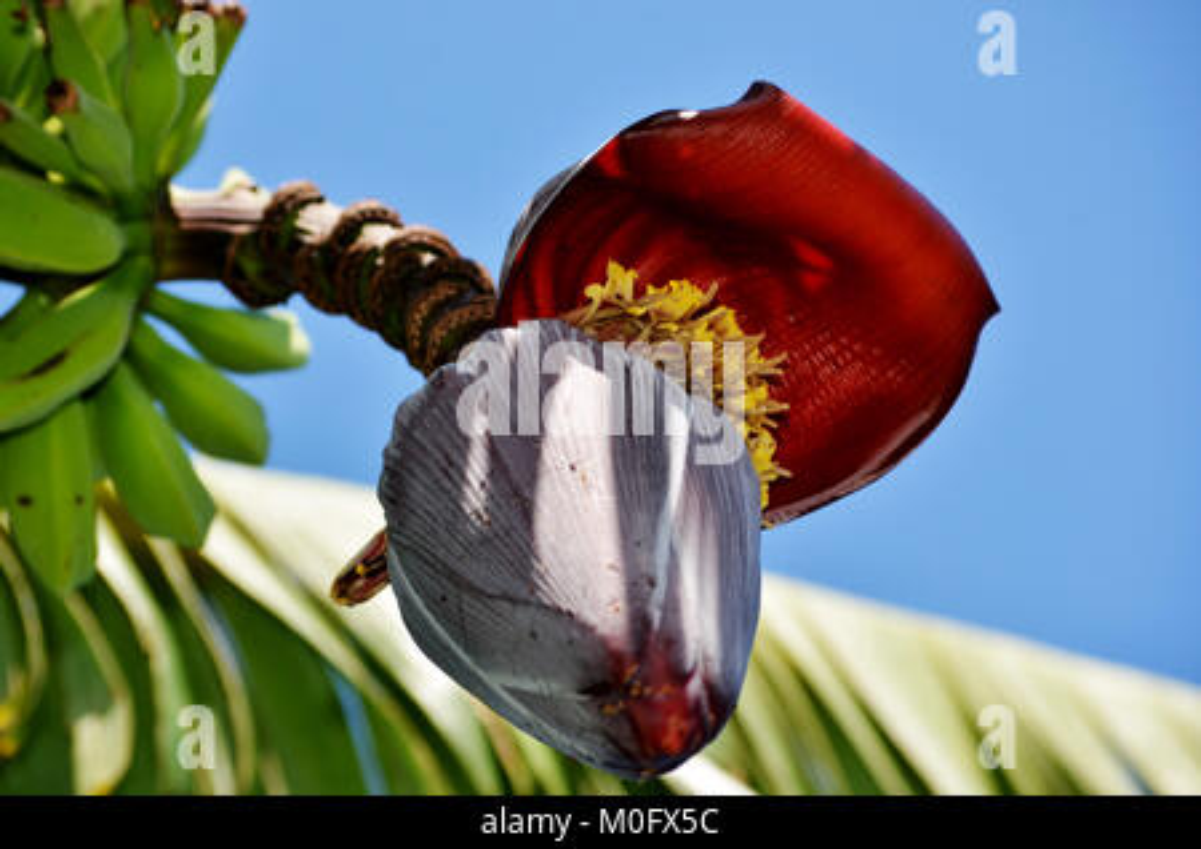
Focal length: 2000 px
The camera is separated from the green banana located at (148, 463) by 927 millimetres.
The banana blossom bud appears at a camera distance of 588 millimetres.
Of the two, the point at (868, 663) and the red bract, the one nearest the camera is the red bract.
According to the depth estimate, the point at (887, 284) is 741 millimetres from the camera.
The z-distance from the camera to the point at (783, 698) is 1149 millimetres.
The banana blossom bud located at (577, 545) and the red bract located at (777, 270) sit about 208 millimetres from each other.
